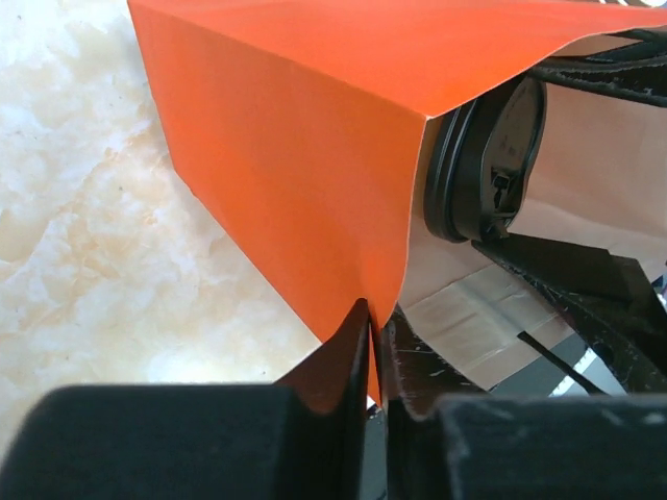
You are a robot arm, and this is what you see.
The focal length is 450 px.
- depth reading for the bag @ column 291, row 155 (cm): 14.5
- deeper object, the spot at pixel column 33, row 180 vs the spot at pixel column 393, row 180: spot at pixel column 33, row 180
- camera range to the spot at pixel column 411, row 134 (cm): 9.2
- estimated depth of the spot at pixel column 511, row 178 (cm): 20.2
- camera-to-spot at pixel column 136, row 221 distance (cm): 32.5
